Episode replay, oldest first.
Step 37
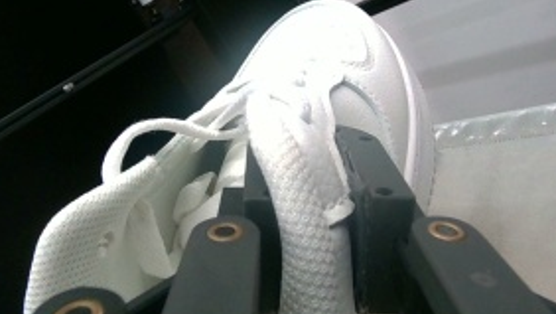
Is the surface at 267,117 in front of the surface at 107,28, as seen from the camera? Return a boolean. True
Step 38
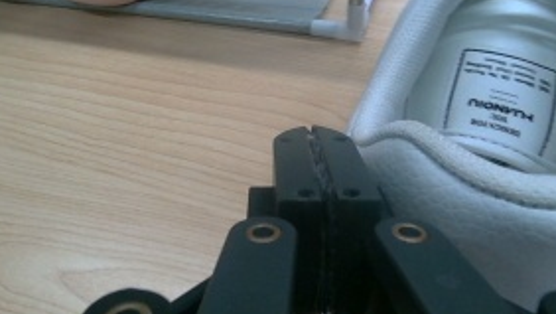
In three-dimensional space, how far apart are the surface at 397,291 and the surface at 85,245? 0.17 m.
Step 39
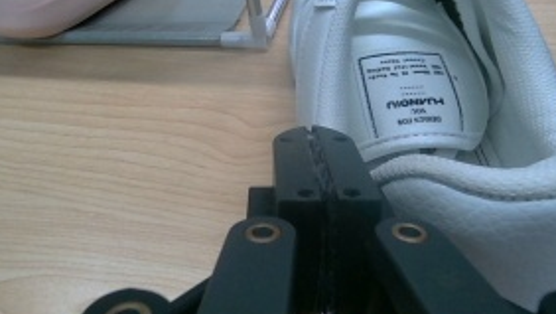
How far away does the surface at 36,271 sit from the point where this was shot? 0.21 m.
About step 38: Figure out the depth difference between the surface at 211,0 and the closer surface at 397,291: 0.27 m.
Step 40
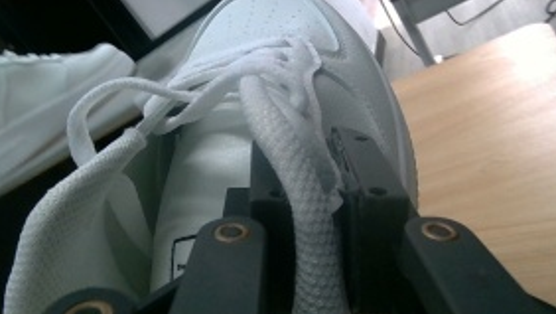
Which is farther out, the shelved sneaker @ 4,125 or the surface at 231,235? The shelved sneaker @ 4,125.
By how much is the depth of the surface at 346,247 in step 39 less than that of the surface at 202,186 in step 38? 0.14 m.
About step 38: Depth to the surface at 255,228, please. 0.07 m.
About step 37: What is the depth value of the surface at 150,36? 1.26 m.
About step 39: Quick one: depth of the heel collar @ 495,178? 0.09 m.
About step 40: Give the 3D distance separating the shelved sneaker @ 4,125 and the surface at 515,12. 2.05 m.
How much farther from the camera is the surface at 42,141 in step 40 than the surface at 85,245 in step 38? 0.20 m.
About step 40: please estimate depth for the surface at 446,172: 0.35 m.
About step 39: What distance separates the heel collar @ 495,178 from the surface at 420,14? 0.12 m.
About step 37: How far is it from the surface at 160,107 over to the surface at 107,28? 0.27 m.
